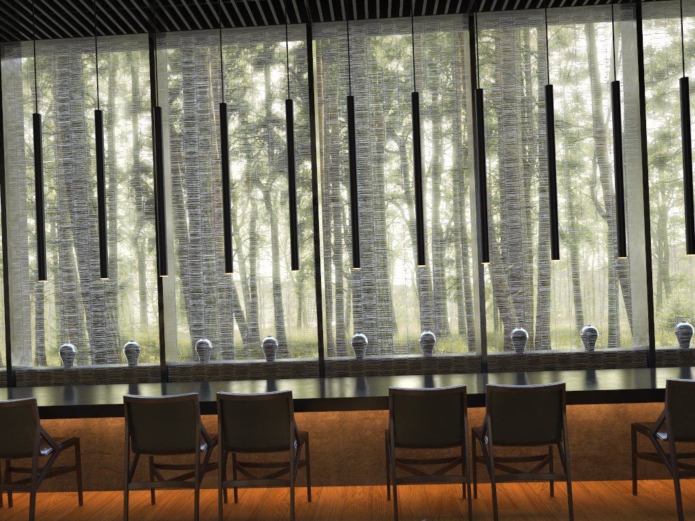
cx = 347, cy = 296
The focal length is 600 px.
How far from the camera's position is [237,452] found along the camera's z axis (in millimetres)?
3695

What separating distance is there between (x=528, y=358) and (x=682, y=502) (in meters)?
1.95

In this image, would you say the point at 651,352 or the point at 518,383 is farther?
the point at 651,352

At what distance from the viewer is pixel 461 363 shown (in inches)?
219

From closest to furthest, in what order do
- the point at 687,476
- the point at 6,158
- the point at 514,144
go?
1. the point at 687,476
2. the point at 6,158
3. the point at 514,144

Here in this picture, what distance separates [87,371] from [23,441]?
2093 millimetres

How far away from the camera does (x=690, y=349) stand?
5.46m

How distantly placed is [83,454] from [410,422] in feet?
8.29

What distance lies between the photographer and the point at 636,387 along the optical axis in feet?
13.0

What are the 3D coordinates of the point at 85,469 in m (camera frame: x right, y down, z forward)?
(-1.95, 1.29, 4.47)

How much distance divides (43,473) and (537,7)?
17.9 ft

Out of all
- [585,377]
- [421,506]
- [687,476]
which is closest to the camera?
[687,476]

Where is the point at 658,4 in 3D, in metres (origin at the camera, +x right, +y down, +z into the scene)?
(2.83, -2.65, 5.46)

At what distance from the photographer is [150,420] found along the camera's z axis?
3.66 metres

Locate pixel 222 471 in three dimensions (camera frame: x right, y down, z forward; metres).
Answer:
(-0.76, 1.07, 3.66)

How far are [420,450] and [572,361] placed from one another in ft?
6.61

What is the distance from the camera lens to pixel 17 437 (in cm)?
373

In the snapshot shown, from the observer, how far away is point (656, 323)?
5473 millimetres

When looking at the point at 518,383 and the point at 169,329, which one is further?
the point at 169,329

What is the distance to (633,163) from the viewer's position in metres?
5.49

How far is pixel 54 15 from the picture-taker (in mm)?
5347

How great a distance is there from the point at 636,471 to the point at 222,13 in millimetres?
5153
